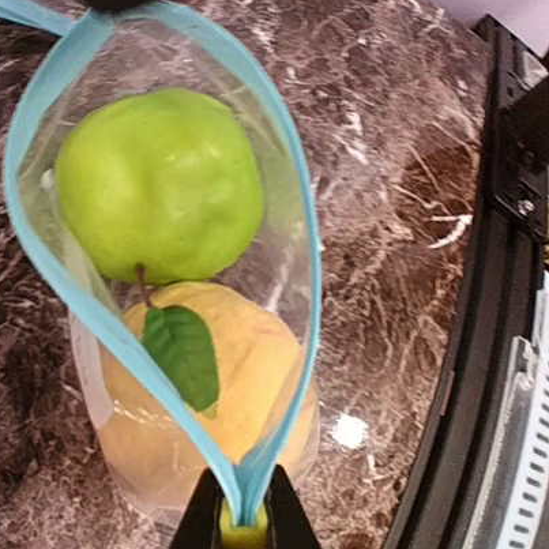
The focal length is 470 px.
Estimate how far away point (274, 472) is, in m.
0.084
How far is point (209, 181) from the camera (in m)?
0.138
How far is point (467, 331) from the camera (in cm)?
26.8
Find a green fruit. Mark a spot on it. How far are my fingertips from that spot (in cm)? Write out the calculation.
Where the fingertips would meet: pixel (244, 485), depth ~ 9.2 cm
Green fruit: pixel (158, 177), depth ~ 13.4 cm
Forward = object depth - fingertip depth = 13.4 - 9.2 = 4.2 cm
Right of the fingertips ~ -2.4 cm
Down from the fingertips ~ -7.1 cm
Total distance = sqrt(forward**2 + right**2 + down**2) = sqrt(4.2**2 + (-2.4)**2 + (-7.1)**2) = 8.6 cm
